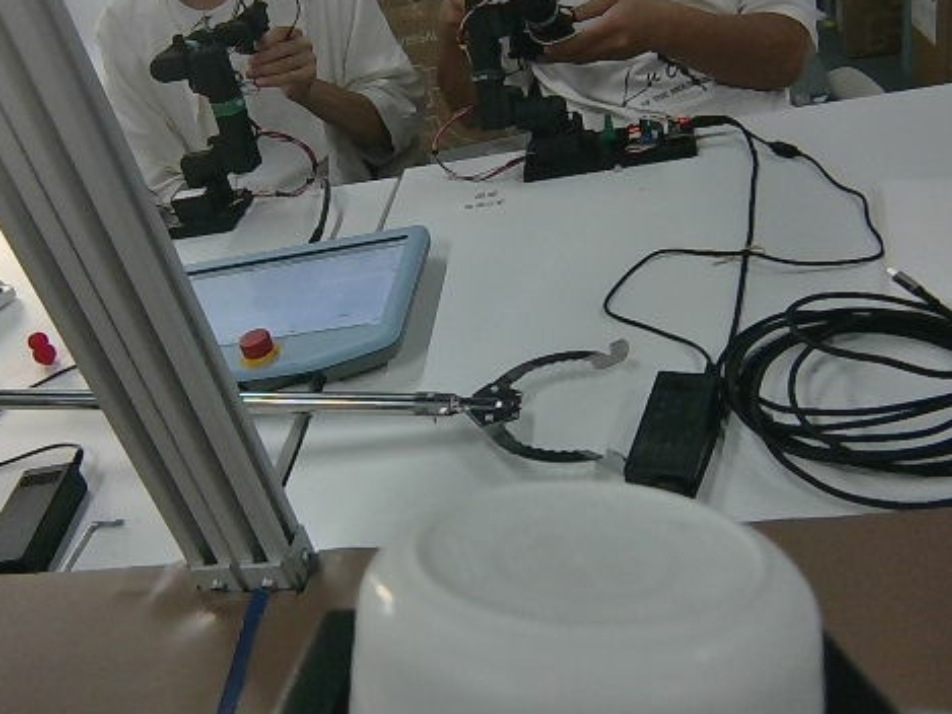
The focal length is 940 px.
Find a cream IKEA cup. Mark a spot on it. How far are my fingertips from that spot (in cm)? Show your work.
Where the fingertips would meet: pixel (562, 652), depth ≈ 16.0 cm
Cream IKEA cup: pixel (573, 637), depth ≈ 10.0 cm
Ahead = object depth - fingertip depth = 10.0 - 16.0 = -6.0 cm
Right of the fingertips ≈ -0.3 cm
Down from the fingertips ≈ -2.3 cm
Distance = sqrt(ahead^2 + right^2 + down^2) = sqrt((-6.0)^2 + (-0.3)^2 + (-2.3)^2) = 6.4 cm
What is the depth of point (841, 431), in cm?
65.3
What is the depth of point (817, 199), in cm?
92.8
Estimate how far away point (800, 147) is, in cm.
101.6
